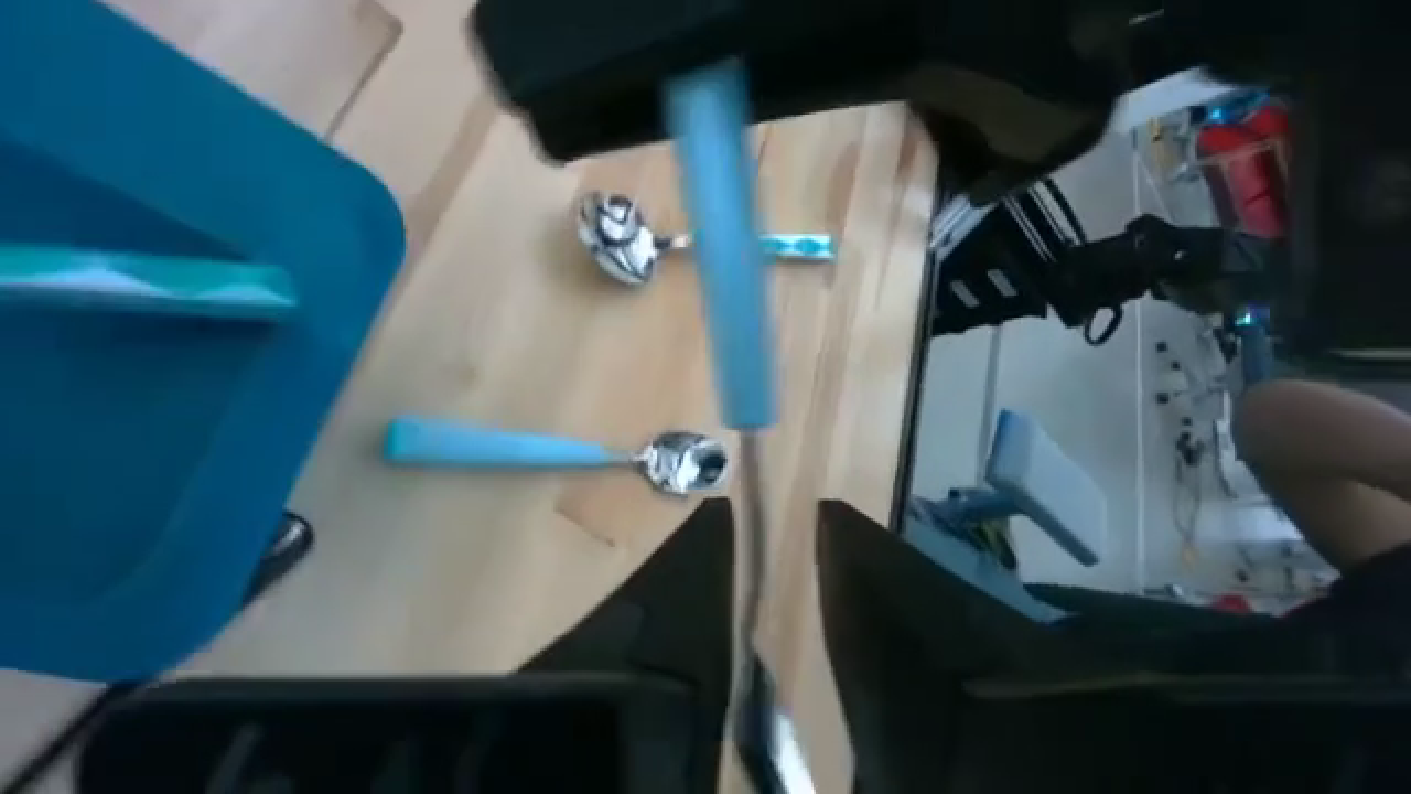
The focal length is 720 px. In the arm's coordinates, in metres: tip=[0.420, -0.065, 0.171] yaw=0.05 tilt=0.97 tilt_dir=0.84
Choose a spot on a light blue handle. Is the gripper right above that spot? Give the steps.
Light blue handle: at (717, 243)
Where the gripper would land: (357, 567)
Offset right in the image ≈ -0.028 m (as if seen from straight overhead; perspective puts the point's pixel right of the landing spot)
Offset up in the image ≈ 0.031 m
Image right, in the arm's axes = (cos(yaw), sin(yaw)) = (cos(0.05), sin(0.05)) = (0.999, 0.050)
Image up, in the arm's axes = (-sin(yaw), cos(yaw)) = (-0.050, 0.999)
Move = offset right × image right + offset up × image up = -0.028 × (0.999, 0.050) + 0.031 × (-0.050, 0.999) = (-0.030, 0.030) m
Target = tip + move = (0.420, -0.065) + (-0.030, 0.030) = (0.390, -0.035) m
Length of the move = √((-0.030)² + 0.030²) = 0.042 m
Lined up (within 0.02 m)? 0.042 ≥ 0.02, so no
